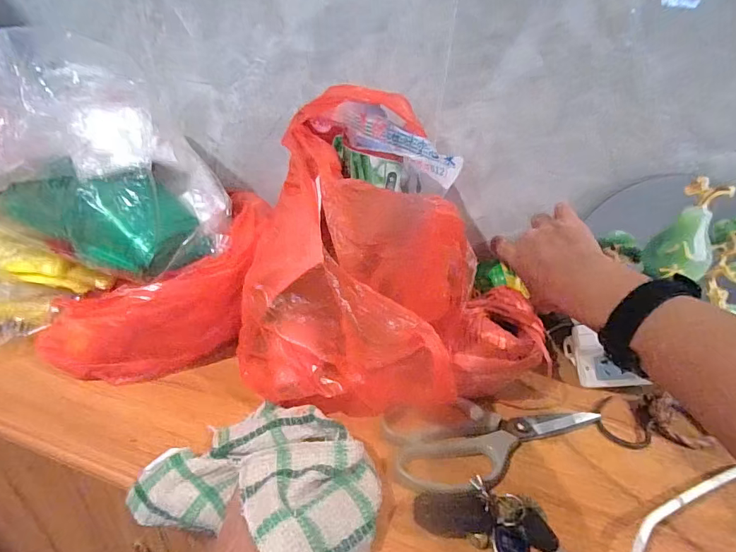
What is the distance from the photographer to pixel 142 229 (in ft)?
1.294

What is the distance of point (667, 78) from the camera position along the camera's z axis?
0.388 m

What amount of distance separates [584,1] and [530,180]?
0.163 meters

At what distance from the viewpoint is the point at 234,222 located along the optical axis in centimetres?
46.3

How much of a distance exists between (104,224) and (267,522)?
286 millimetres

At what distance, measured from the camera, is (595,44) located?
1.292 ft

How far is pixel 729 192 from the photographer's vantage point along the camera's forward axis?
0.415 meters

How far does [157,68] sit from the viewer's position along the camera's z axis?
21.29 inches

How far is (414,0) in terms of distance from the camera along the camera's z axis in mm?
422

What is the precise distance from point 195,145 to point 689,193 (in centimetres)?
56.0

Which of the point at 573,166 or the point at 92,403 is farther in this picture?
the point at 573,166

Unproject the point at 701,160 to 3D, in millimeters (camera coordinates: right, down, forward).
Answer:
(309, -107, 413)

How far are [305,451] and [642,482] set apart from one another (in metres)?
0.285

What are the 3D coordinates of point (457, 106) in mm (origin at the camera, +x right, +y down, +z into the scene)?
(92, -174, 458)

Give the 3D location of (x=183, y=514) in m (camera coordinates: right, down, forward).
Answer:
(-0.139, 0.180, 0.335)

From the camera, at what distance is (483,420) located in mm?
396

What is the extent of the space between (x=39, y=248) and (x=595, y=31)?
54.8 centimetres

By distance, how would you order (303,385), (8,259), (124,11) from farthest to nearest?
1. (124,11)
2. (8,259)
3. (303,385)

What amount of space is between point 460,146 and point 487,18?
0.391 ft

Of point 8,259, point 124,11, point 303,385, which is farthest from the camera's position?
point 124,11

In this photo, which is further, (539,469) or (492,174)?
(492,174)

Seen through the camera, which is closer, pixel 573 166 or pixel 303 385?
pixel 303 385

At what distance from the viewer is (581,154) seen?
446 mm
